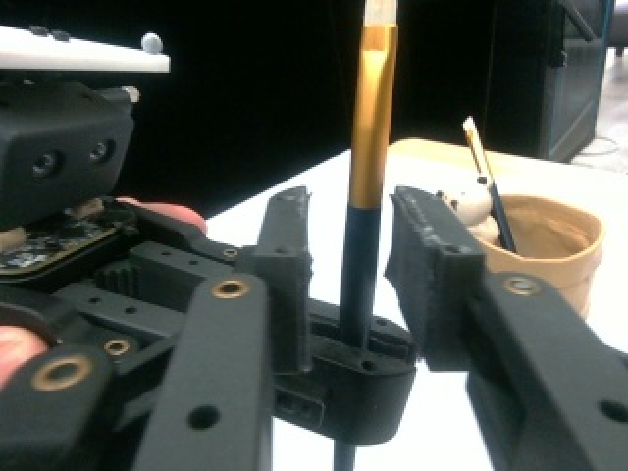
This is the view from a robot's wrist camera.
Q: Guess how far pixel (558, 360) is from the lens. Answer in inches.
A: Approximately 2.2 in.
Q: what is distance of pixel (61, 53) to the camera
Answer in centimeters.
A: I'd estimate 10.9 cm.
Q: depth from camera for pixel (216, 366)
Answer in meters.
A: It's roughly 0.056 m from the lens.
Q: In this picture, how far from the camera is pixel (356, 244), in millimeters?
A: Close to 94 mm.
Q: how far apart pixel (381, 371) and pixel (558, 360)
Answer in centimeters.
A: That's roughly 4.6 cm.
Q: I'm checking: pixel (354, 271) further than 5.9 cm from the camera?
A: yes
